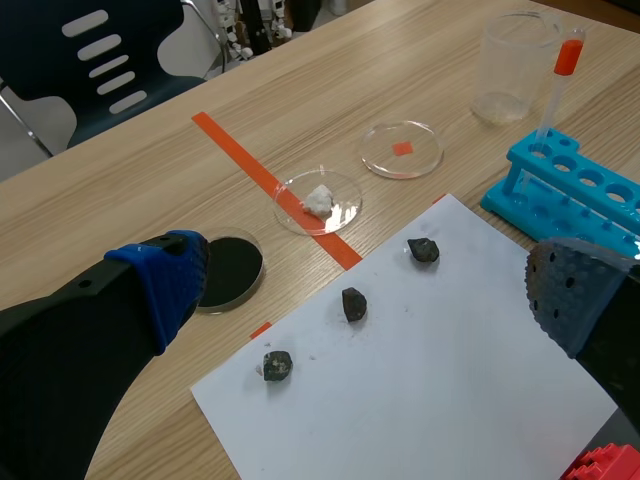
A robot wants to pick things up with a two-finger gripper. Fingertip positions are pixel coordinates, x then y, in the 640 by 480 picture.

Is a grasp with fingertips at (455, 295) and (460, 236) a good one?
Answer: No

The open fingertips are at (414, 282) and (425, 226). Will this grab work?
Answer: Yes

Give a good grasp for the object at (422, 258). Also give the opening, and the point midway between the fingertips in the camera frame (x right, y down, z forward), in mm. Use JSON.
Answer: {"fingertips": [[419, 236], [426, 273]], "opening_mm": 41, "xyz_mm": [89, 7, 353]}

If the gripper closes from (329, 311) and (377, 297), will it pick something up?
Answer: Yes

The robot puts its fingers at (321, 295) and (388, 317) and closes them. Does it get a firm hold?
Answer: Yes

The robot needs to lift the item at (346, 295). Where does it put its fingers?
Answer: [[331, 309], [379, 304]]

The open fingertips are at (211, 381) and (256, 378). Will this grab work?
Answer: No

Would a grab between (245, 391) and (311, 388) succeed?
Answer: No

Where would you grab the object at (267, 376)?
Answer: [[254, 367], [304, 370]]

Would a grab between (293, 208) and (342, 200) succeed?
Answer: Yes

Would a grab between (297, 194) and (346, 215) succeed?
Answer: Yes

